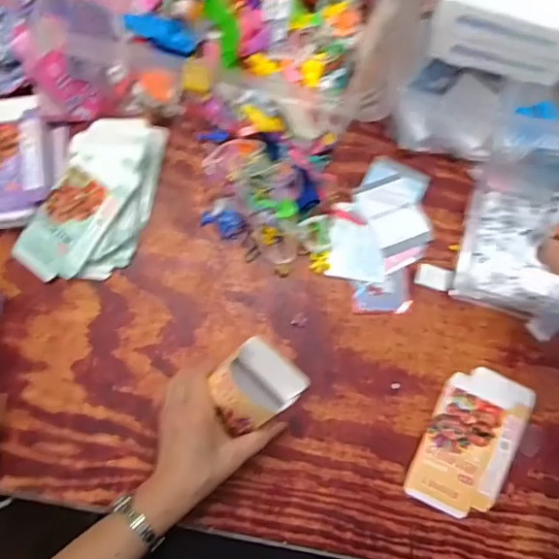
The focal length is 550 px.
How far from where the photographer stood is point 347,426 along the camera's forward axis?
1.869ft

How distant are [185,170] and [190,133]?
0.045 m

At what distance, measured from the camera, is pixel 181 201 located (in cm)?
63.3

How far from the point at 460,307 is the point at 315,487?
25.7 centimetres

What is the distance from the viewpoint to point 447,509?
557 millimetres

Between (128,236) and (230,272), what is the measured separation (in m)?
0.120

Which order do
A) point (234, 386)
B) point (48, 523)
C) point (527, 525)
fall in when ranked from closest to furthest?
1. point (234, 386)
2. point (527, 525)
3. point (48, 523)

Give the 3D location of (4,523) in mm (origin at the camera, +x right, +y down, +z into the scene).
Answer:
(-398, 354, 734)

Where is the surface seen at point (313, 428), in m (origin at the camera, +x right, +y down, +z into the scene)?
(0.035, 0.157, 0.575)

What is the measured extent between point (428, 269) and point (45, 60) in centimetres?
48.4

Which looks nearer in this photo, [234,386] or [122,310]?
[234,386]

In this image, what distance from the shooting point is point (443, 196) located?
651 millimetres

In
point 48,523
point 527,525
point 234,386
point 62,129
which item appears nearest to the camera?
point 234,386

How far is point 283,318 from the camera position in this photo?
1.960ft

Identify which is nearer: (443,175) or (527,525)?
(527,525)

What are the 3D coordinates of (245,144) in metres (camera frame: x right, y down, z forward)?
(-0.041, -0.153, 0.630)

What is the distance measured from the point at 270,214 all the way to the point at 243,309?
4.30 inches

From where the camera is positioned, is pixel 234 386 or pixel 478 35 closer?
pixel 234 386

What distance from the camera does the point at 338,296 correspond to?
2.022ft

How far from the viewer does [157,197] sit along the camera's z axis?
628mm

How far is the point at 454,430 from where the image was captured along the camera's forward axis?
576 mm

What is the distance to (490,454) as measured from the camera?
0.575m

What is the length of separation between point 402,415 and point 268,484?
0.158m
